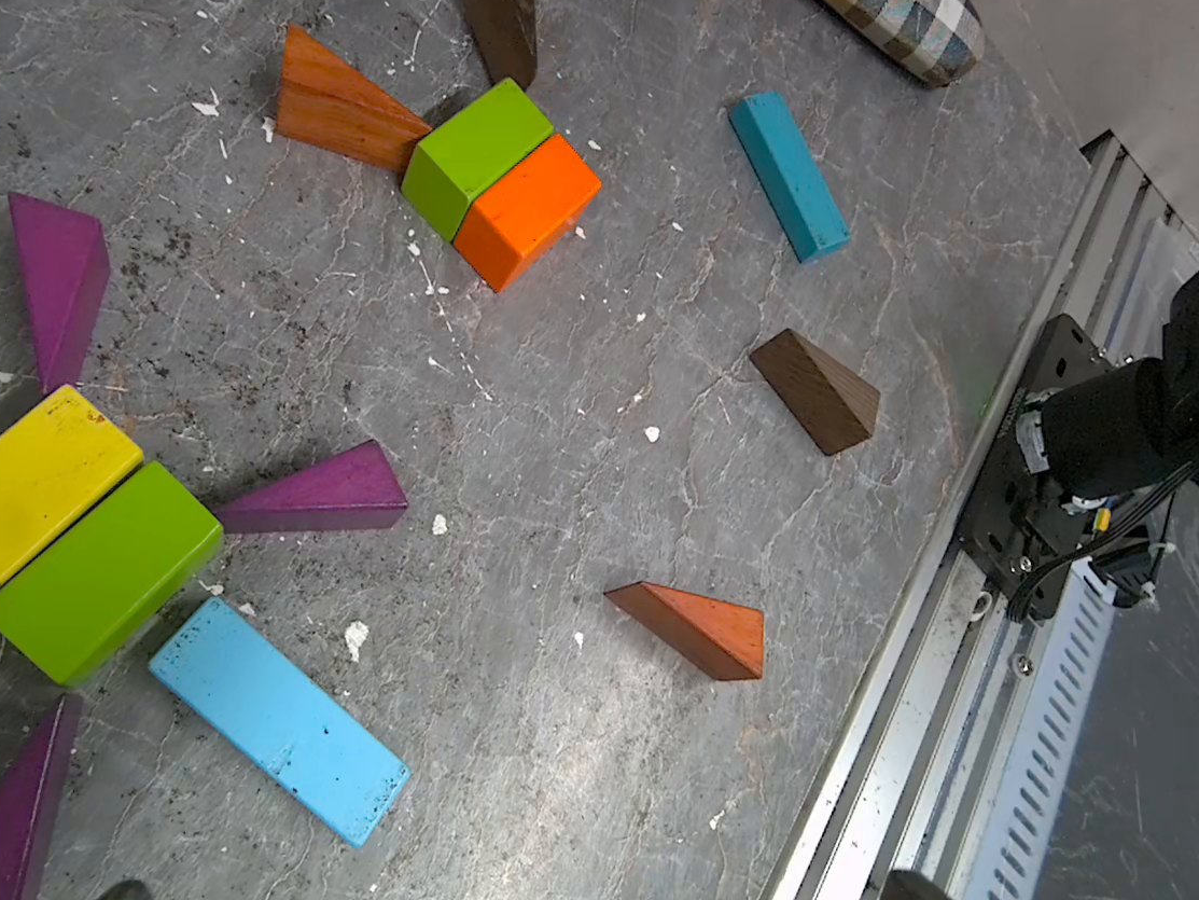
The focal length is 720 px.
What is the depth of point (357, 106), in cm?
28.1
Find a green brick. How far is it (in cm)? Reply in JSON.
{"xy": [99, 573], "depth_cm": 20.8}
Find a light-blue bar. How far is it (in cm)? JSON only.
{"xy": [279, 716], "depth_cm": 23.0}
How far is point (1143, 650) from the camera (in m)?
0.428
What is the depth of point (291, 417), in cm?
26.9
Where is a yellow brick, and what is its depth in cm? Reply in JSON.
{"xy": [14, 492], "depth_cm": 20.5}
